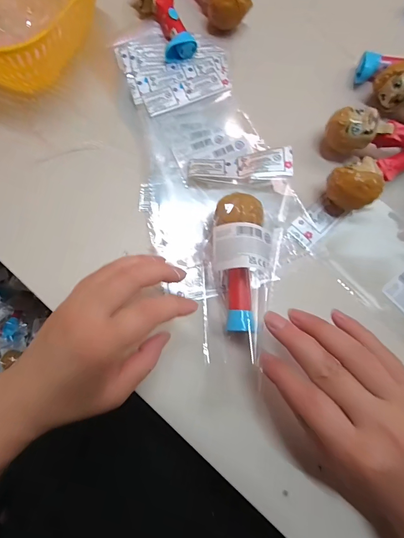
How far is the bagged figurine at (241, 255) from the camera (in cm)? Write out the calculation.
Endpoints: (241, 193), (241, 332)
Physical span ~ 12.0 cm
Span in pixels = 332 - 193 = 139 px
Focal length ~ 310 px
Depth = focal length * physical span / span in pixels = 310 * 12.0 / 139 = 26.8 cm
